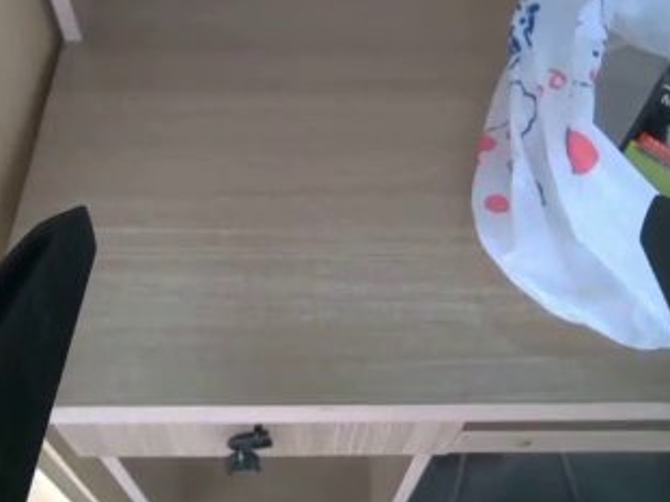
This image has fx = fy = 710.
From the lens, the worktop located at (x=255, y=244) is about 469 mm away.
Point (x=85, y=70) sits 548 mm from the camera.
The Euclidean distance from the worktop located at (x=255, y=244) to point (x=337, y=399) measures 120 mm.
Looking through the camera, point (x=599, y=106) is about 556 mm away.
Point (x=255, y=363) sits 422 mm from the camera.
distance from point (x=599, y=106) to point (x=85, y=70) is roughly 400 mm
